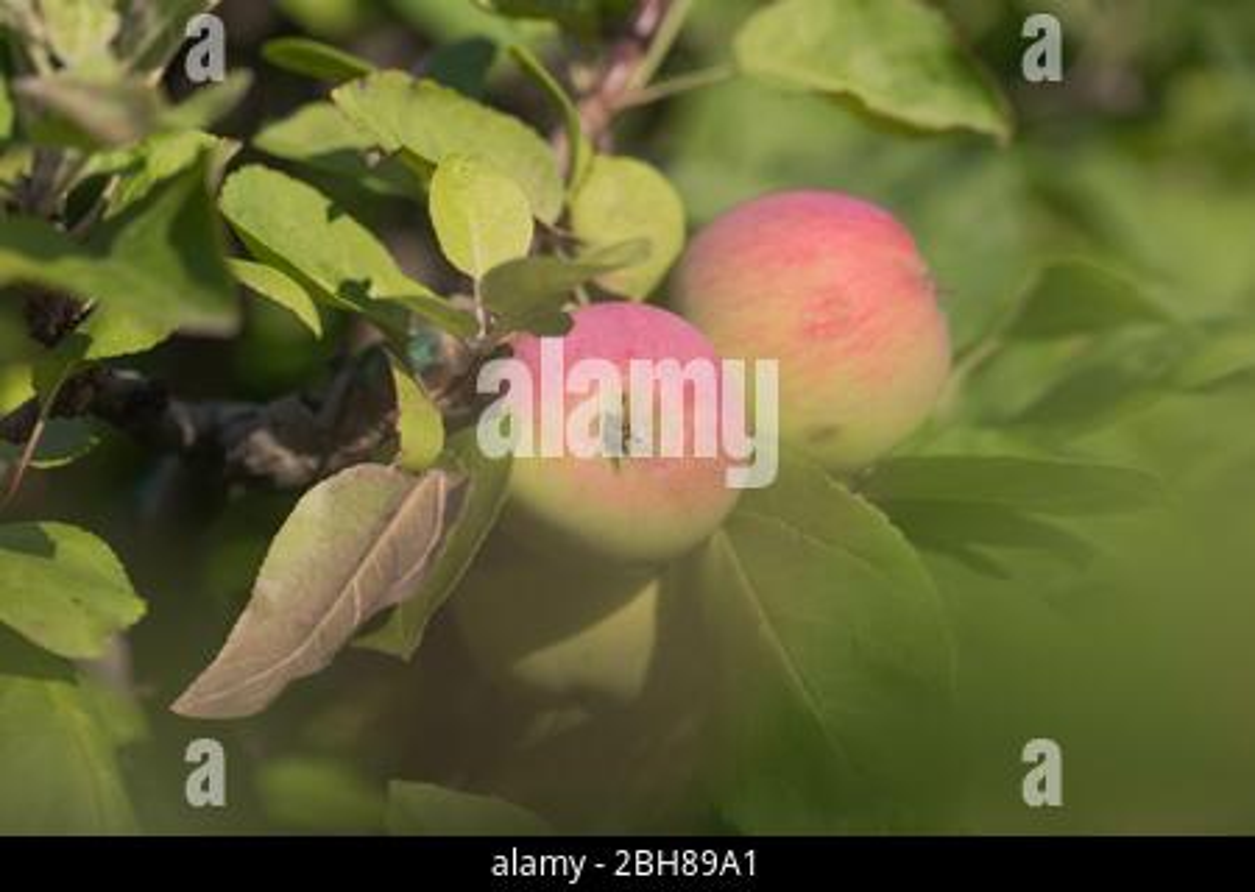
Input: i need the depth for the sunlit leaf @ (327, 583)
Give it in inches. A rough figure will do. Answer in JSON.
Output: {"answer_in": 22}
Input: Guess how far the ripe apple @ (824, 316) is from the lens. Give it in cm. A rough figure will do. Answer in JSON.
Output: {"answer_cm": 63}
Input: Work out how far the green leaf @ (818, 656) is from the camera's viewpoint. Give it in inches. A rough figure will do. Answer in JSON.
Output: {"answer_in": 23}
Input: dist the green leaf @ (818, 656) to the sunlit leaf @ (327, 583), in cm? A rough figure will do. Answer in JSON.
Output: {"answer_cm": 10}
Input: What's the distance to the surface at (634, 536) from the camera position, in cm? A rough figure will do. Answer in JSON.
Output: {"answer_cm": 58}
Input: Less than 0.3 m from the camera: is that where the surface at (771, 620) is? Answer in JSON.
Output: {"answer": false}
